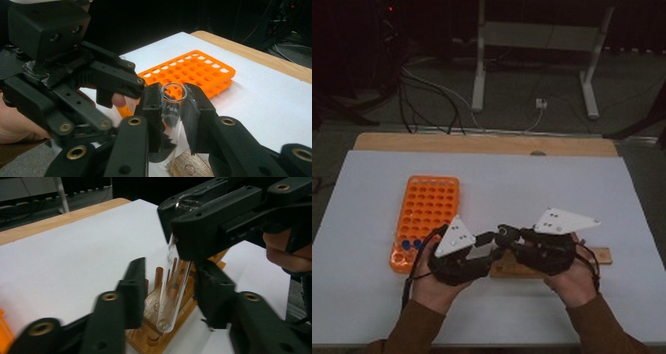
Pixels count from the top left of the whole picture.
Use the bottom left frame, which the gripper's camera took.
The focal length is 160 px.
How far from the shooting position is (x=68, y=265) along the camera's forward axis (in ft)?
0.972

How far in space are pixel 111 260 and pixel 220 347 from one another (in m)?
0.239

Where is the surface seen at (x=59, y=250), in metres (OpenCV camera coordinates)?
(-0.196, -0.031, 0.326)

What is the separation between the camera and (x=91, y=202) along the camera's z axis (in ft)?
6.472

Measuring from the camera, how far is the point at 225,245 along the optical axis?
0.242 ft

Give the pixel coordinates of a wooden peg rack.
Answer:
(156, 306)

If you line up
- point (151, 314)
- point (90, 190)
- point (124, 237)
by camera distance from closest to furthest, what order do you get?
point (151, 314), point (124, 237), point (90, 190)

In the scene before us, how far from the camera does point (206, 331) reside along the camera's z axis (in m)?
0.231

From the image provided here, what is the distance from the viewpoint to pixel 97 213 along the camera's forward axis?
0.503 meters

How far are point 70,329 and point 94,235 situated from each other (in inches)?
13.81

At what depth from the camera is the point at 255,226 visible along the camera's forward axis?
7.1cm

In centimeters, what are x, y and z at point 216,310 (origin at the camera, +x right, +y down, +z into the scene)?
(2.8, 2.0, 7.3)

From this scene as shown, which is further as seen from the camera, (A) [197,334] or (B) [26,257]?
(B) [26,257]

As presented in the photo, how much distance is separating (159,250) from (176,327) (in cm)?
19.1

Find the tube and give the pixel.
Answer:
(173, 287)

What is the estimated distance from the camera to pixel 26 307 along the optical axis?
22.6 centimetres

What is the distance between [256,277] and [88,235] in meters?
0.388

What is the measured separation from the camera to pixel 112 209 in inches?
19.66

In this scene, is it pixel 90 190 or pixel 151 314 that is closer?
pixel 151 314
